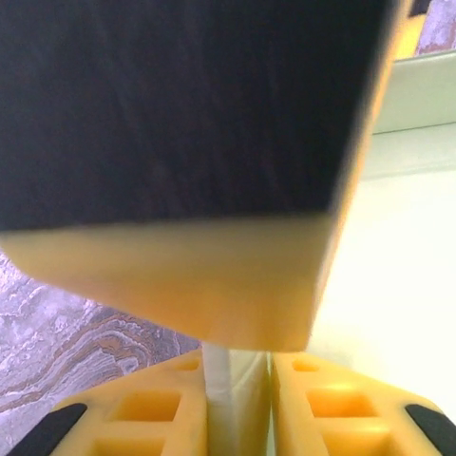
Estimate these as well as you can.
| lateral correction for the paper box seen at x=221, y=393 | 0.4 centimeters to the left. |
